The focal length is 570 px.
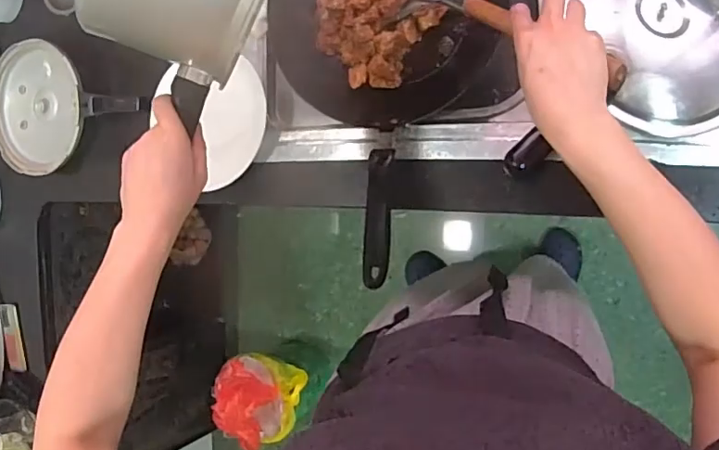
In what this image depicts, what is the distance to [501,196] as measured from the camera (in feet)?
2.31

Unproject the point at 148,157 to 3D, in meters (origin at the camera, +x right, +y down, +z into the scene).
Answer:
(-0.192, -0.063, 0.496)

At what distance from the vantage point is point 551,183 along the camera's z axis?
2.206ft

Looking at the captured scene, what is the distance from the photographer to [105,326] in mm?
428

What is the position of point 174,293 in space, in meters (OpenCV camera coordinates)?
(-0.630, 0.235, 1.874)

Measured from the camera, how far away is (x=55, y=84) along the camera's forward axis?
994 millimetres

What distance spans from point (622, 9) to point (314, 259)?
1253 mm

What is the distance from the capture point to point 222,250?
1.83 metres

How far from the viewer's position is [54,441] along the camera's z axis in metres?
0.38

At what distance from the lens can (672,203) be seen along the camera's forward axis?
0.38 metres

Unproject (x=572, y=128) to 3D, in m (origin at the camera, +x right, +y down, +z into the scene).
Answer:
(0.172, -0.077, 0.433)

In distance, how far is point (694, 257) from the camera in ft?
1.19

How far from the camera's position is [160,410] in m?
1.51
